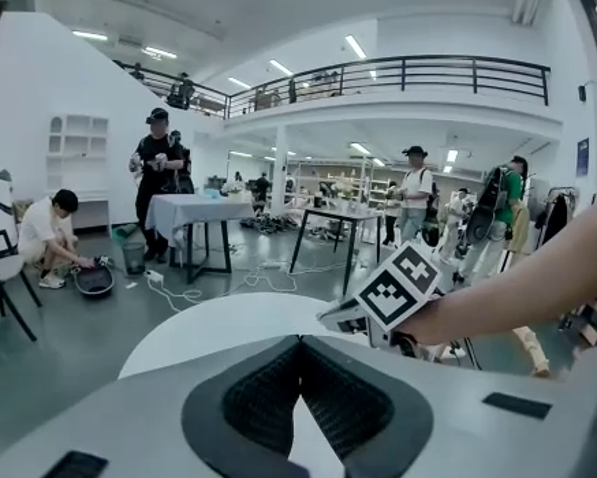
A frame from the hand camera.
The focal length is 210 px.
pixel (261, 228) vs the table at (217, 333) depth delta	3.88 m
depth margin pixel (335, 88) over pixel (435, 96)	1.51 m
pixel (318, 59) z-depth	5.98 m
